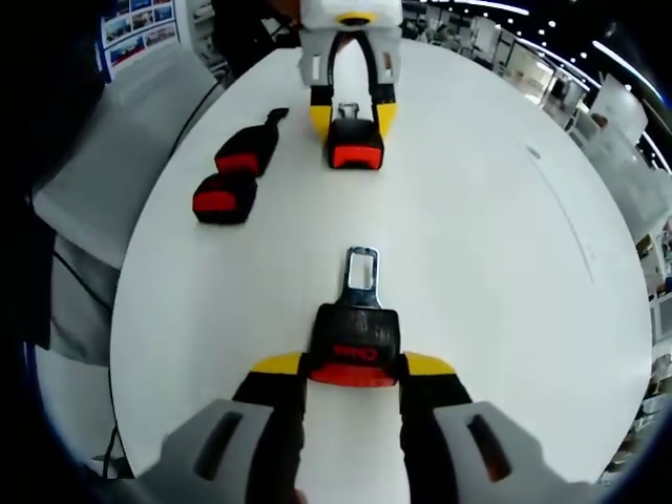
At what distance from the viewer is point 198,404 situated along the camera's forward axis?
10.7cm

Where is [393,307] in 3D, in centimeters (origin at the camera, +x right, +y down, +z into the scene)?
(3.4, 3.4, 14.6)

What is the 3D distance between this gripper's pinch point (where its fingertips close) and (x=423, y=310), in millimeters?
61

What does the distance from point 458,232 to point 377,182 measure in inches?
3.42

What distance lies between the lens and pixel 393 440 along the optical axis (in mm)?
105

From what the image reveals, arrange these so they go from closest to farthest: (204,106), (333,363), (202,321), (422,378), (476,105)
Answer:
(422,378), (333,363), (202,321), (204,106), (476,105)

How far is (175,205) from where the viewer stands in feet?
0.605

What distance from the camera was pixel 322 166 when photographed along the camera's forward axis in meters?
0.206

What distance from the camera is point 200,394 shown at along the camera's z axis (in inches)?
4.35

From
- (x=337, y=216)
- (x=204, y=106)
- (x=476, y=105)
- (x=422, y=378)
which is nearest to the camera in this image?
(x=422, y=378)

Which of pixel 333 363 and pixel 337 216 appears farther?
pixel 337 216

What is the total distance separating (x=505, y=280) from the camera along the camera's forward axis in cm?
15.6

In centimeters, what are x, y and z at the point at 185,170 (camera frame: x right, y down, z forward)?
(-19.8, -10.8, 21.0)

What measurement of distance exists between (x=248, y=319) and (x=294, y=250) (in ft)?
0.201

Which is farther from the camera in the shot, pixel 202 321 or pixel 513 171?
pixel 513 171

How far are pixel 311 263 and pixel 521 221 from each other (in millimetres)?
228

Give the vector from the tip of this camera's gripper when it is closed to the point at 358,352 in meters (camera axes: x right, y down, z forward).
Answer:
(0.004, -0.012, -0.018)

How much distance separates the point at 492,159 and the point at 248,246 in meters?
0.319

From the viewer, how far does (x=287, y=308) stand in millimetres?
144

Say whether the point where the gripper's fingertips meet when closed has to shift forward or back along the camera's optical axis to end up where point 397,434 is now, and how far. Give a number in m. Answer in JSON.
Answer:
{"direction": "back", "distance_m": 0.019}

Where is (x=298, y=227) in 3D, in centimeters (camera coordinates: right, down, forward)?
(-3.6, -2.4, 17.3)

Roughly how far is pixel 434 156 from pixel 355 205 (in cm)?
12.4

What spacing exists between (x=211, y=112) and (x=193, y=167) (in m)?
0.176

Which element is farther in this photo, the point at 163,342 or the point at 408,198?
the point at 408,198

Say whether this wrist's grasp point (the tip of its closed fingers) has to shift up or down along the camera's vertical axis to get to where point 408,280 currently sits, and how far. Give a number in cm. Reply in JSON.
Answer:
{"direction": "up", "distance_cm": 4.5}

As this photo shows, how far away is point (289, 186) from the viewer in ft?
0.632

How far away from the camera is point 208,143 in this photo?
235 mm
